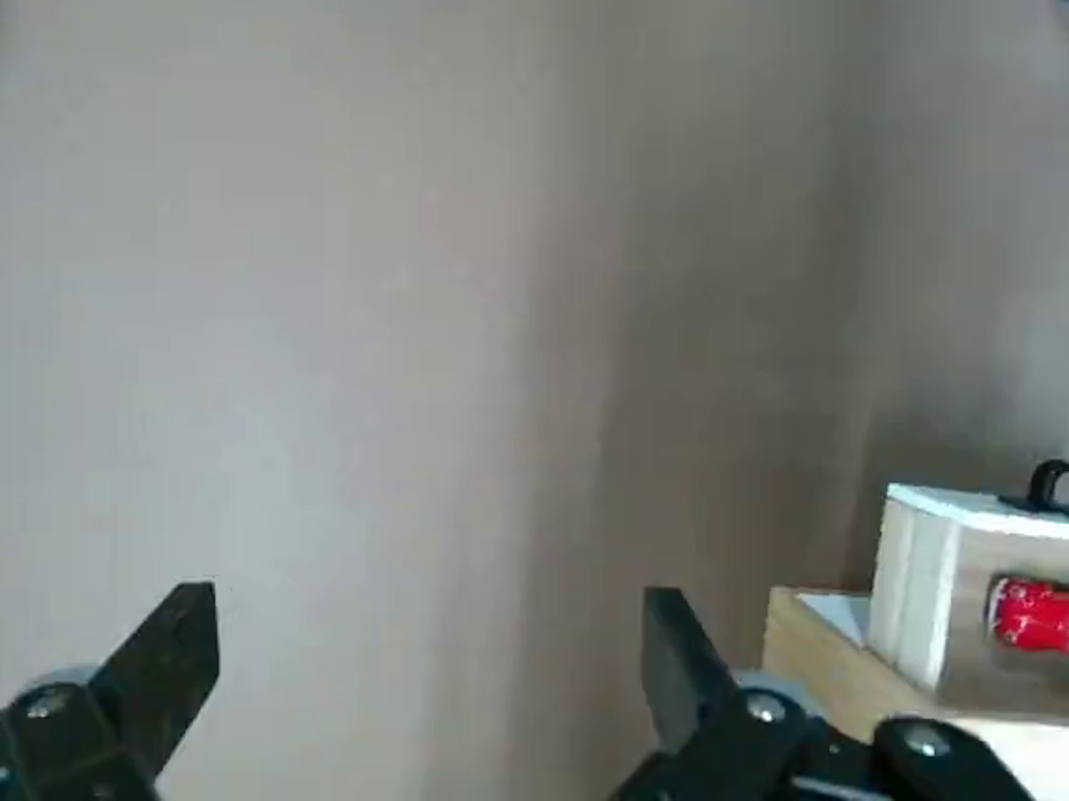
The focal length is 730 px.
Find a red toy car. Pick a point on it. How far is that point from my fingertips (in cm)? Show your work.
Where the fingertips would meet: pixel (434, 597), depth ≈ 15.6 cm
Red toy car: pixel (1028, 609), depth ≈ 49.6 cm
Ahead = object depth - fingertip depth = 49.6 - 15.6 = 34.0 cm
Right of the fingertips ≈ 39.1 cm
Down from the fingertips ≈ 12.0 cm
Total distance = √(ahead² + right² + down²) = √(34.0² + 39.1² + 12.0²) = 53.2 cm
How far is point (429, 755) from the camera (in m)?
0.62
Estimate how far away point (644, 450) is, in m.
0.61
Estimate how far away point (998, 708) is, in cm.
51.5
